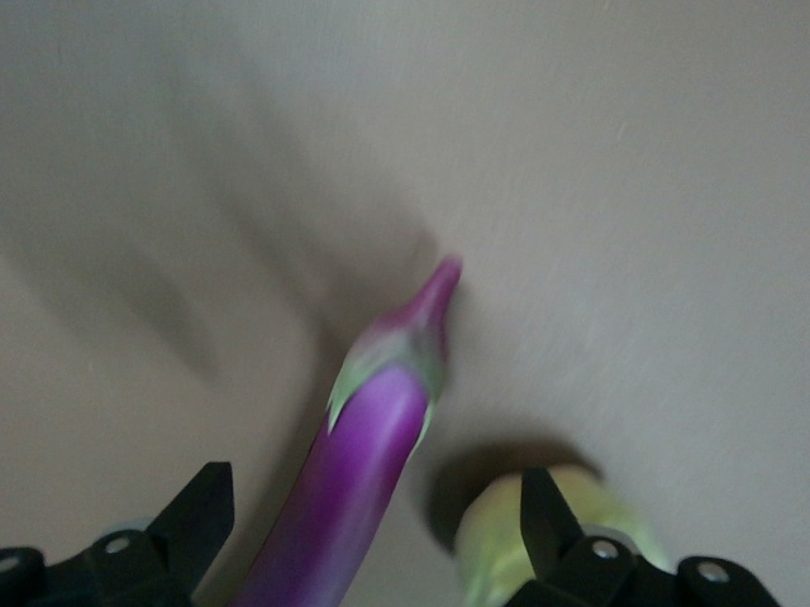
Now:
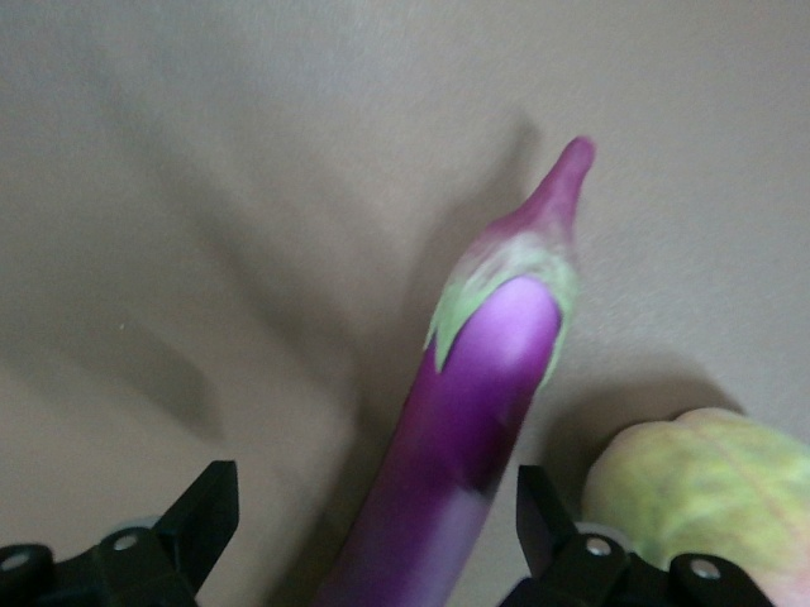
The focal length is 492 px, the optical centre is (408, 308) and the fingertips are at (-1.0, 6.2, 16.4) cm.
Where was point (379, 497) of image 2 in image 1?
[283, 522]
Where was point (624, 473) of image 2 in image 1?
[481, 519]
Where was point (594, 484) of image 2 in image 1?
[463, 523]
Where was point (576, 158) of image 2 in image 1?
[447, 272]
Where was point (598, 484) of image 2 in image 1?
[465, 524]
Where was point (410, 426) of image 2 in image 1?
[310, 472]
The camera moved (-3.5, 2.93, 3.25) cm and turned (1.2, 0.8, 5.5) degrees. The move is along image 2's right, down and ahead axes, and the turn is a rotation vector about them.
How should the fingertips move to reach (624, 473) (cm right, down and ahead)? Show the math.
Match in image 1: (481, 519)
Lens distortion: small
With the camera's turn undone = (481, 519) rotated by (-1.2, -0.8, -5.5) degrees = (495, 523)
Parallax in x = 495 − 624 = -129 px
Pixels from centre = 495 − 408 = 87 px
Depth = (focal length × move right − pixels from centre × move ahead) / parallax = (492 × (-3.5) − 87 × 3.25) / (-129) = (-1722 − 282.75) / (-129) = -2004.75 / (-129) = 15.5 cm
Right of the camera = (x − centre x) × depth / focal length = (624 − 408) × 15.5 / 492 = 6.8 cm
Down from the camera = (y − centre y) × depth / focal length = (473 − 308) × 15.5 / 492 = 5.2 cm
Offset = (right, down, depth) − fingertips = (6.8, 5.2, 15.5) − (-1.0, 6.2, 16.4) = (7.8, -1.0, -0.9) cm
Would the fingertips close on that exact spot? no
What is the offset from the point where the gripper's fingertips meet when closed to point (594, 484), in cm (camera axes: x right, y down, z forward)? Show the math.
Match in image 1: (463, 523)
Lens distortion: small
With the camera's turn undone = (463, 523) rotated by (-1.2, -0.8, -5.5) degrees = (478, 529)
Parallax in x = 478 − 594 = -116 px
Pixels from centre = 478 − 408 = 70 px
Depth = (focal length × move right − pixels from centre × move ahead) / parallax = (492 × (-3.5) − 70 × 3.25) / (-116) = (-1722 − 227.5) / (-116) = -1949.5 / (-116) = 16.8 cm
Right of the camera = (x − centre x) × depth / focal length = (594 − 408) × 16.8 / 492 = 6.4 cm
Down from the camera = (y − centre y) × depth / focal length = (484 − 308) × 16.8 / 492 = 6.0 cm
Offset = (right, down, depth) − fingertips = (6.4, 6.0, 16.8) − (-1.0, 6.2, 16.4) = (7.4, -0.2, 0.4) cm
Would the fingertips close on that exact spot? no
